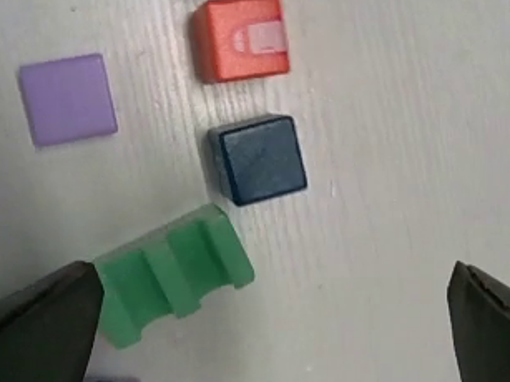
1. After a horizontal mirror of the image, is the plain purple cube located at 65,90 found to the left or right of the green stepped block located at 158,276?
Right.
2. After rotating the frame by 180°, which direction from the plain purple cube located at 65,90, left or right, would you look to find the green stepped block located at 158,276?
Left.
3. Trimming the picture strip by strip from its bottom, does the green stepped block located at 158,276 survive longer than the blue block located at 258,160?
No.
